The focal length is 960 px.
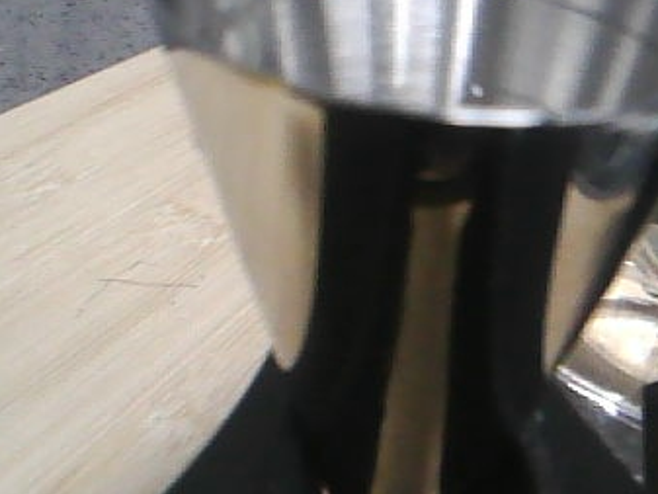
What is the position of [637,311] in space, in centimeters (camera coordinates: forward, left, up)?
(20.6, -6.6, -1.4)

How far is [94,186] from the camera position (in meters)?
0.247

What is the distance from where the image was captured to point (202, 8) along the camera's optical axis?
0.300ft

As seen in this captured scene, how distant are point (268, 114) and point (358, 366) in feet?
0.073

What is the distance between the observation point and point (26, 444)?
0.184m

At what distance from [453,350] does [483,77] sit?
48 mm

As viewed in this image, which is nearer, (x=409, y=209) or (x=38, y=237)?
(x=409, y=209)

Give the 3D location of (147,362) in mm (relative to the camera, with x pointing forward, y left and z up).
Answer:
(203, 36, -23)

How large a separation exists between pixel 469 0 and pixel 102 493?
114 millimetres

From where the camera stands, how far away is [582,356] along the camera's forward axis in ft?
0.648

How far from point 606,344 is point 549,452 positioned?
0.125 metres

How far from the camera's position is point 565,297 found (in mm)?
72

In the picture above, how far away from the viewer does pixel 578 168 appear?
6.2 centimetres

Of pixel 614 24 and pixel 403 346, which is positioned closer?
pixel 403 346

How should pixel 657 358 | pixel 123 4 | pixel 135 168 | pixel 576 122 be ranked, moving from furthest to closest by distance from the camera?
1. pixel 123 4
2. pixel 135 168
3. pixel 657 358
4. pixel 576 122

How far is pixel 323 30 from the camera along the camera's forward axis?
10.5cm

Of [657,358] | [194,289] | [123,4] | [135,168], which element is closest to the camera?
[657,358]

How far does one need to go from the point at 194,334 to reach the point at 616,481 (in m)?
0.143

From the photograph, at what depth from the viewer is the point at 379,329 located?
71mm

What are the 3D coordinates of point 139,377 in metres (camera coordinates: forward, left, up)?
(0.199, 0.037, -0.025)

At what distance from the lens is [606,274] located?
0.244 ft

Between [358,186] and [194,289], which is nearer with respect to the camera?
[358,186]
